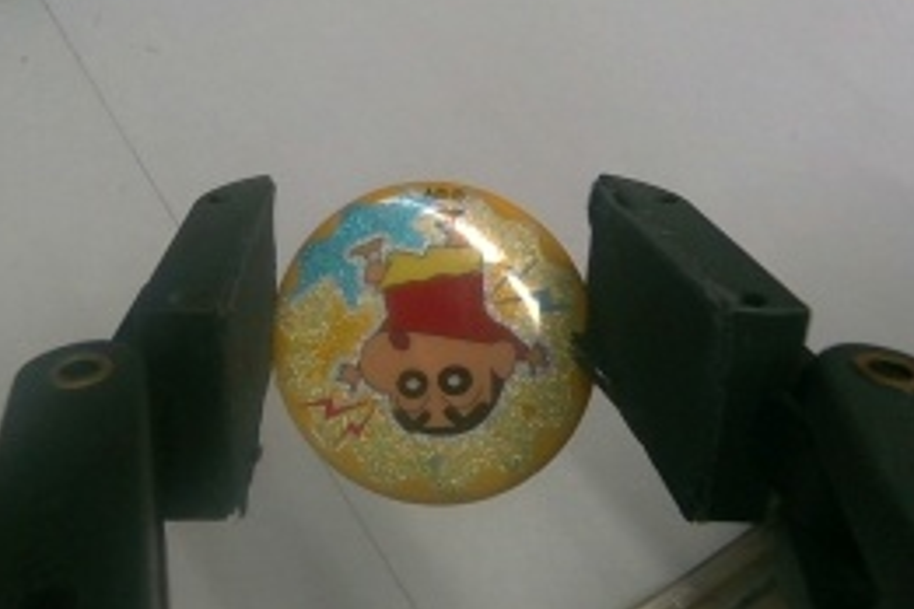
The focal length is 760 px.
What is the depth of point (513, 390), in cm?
8.2
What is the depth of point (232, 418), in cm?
7.1
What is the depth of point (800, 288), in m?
0.213
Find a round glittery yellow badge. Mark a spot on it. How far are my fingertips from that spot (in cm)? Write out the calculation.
Where the fingertips would meet: pixel (426, 239), depth ~ 11.2 cm
Round glittery yellow badge: pixel (432, 379), depth ~ 8.2 cm
Forward = object depth - fingertip depth = 8.2 - 11.2 = -3.0 cm
Right of the fingertips ~ -0.2 cm
Down from the fingertips ~ 1.3 cm
Total distance = sqrt(forward**2 + right**2 + down**2) = sqrt((-3.0)**2 + (-0.2)**2 + 1.3**2) = 3.3 cm
